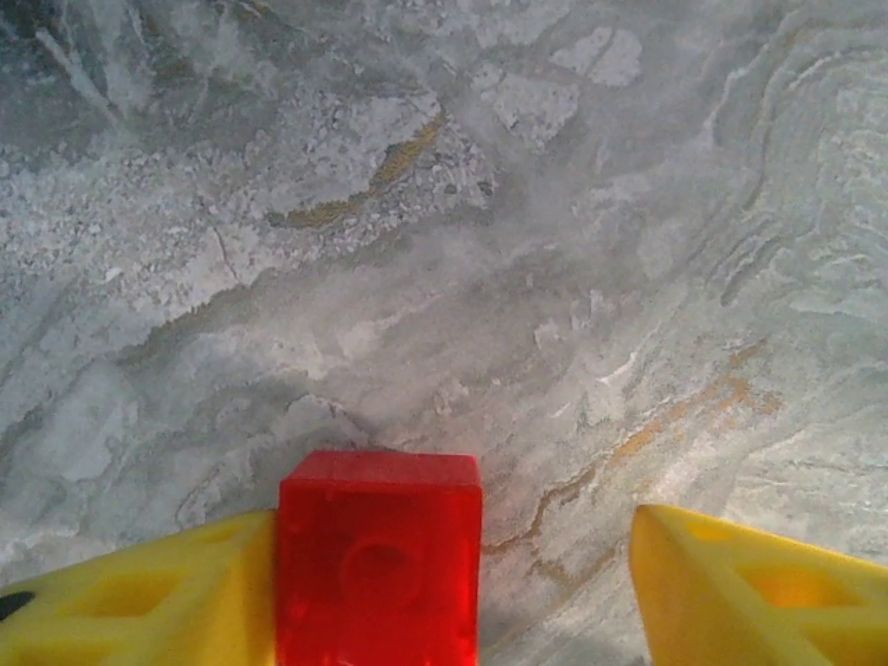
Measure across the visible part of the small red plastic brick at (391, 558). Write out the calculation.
Physical span ≈ 3.2 cm
Opposite edges: (278, 558), (479, 558)
Span in pixels = 479 - 278 = 201 px
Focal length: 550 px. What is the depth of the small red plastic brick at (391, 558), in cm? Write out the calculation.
Depth = focal length * physical span / span in pixels = 550 * 3.2 / 201 = 8.8 cm
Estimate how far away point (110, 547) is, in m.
0.11
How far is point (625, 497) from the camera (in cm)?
10.8
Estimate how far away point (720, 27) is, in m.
0.10
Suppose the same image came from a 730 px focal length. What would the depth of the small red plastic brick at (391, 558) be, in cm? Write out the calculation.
Depth = focal length * physical span / span in pixels = 730 * 3.2 / 201 = 11.6 cm
